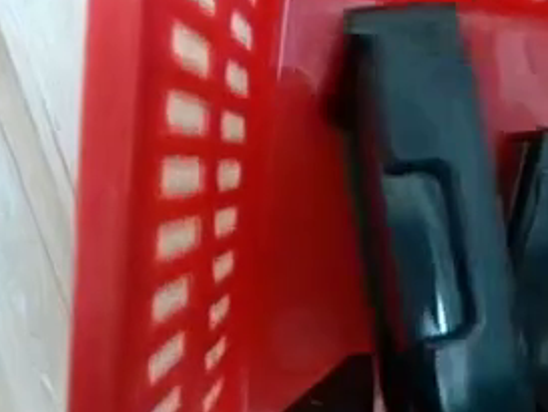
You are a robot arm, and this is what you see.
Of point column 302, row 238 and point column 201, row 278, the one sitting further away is point column 302, row 238.
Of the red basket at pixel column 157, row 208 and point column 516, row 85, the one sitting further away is point column 516, row 85.
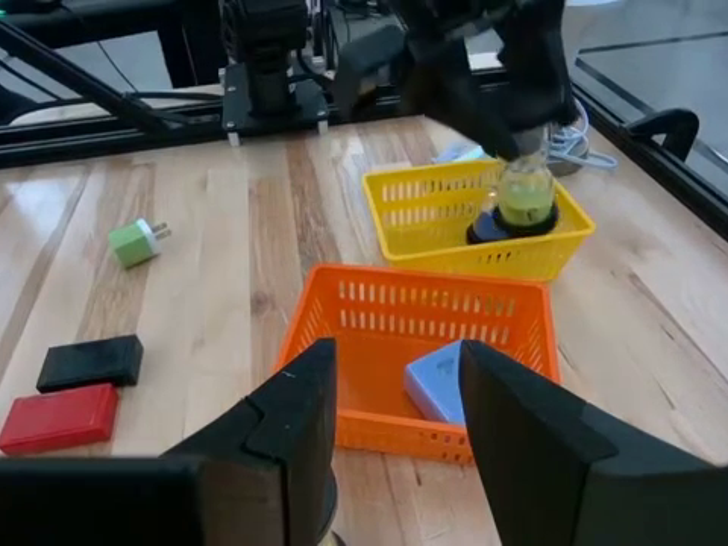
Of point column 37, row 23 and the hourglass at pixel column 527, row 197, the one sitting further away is point column 37, row 23.
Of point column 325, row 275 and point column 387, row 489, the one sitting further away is point column 325, row 275.
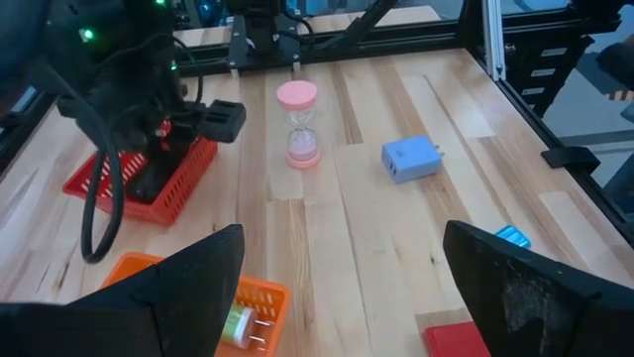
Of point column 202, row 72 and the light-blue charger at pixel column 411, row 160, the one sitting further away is point column 202, row 72.
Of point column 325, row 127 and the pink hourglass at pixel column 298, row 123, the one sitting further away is point column 325, row 127.
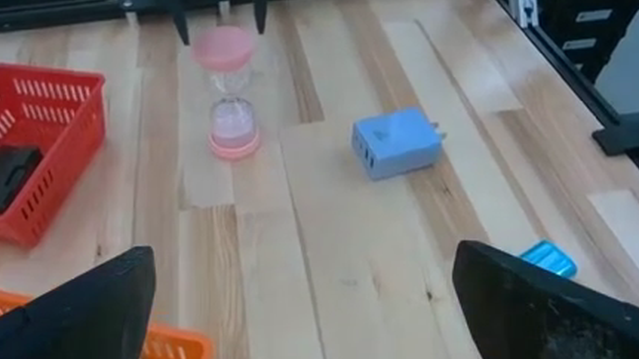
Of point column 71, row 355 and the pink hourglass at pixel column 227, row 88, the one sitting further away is the pink hourglass at pixel column 227, row 88.
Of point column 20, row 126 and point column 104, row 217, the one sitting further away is point column 20, row 126.
